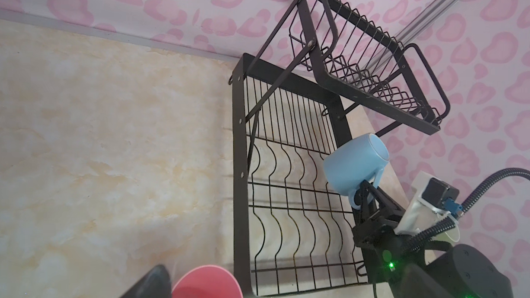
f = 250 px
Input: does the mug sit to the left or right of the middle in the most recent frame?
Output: right
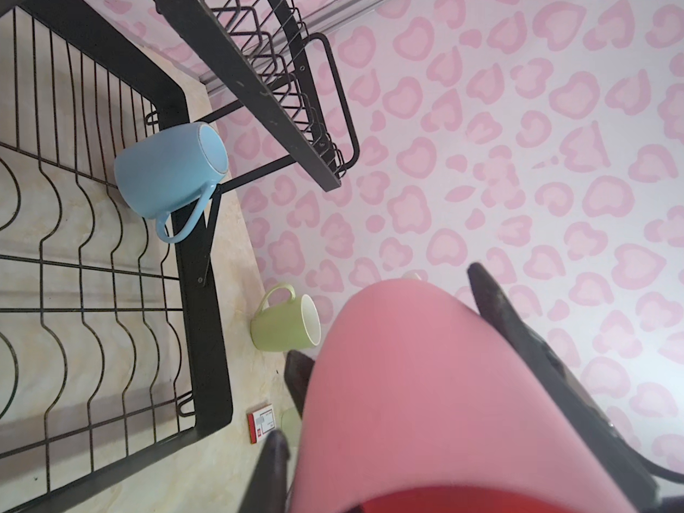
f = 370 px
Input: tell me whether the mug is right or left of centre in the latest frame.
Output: left
